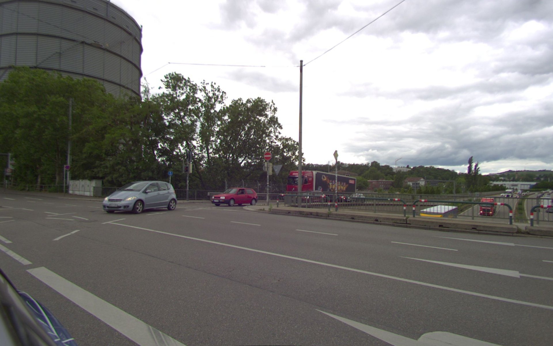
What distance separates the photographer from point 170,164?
33836 mm

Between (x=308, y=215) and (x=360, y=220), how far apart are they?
2546 millimetres

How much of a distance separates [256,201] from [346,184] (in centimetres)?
2410

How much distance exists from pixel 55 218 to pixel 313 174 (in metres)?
28.6

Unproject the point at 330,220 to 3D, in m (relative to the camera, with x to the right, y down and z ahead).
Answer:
(2.52, 2.02, 12.37)

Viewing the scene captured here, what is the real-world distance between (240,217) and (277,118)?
2945cm

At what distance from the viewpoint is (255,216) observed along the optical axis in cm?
1351

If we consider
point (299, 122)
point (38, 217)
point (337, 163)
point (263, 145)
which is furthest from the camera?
point (263, 145)

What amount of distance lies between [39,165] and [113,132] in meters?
20.4

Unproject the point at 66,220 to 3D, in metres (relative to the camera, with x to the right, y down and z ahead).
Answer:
(-7.51, 1.73, 10.50)

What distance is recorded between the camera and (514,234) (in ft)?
30.2

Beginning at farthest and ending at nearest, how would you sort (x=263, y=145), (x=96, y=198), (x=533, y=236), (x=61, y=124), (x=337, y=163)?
(x=263, y=145)
(x=61, y=124)
(x=96, y=198)
(x=337, y=163)
(x=533, y=236)

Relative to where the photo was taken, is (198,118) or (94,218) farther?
(198,118)

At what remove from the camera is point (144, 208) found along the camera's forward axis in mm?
13714

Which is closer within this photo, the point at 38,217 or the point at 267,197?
the point at 38,217

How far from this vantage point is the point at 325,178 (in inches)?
1515

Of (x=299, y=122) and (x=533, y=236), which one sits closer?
(x=533, y=236)

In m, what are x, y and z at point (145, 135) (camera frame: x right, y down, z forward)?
(-12.93, -3.67, 29.28)

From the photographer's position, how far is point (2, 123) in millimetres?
30798

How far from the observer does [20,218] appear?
36.5 feet

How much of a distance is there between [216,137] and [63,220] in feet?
85.0

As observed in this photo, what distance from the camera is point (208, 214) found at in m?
13.7

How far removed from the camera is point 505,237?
8.77 m
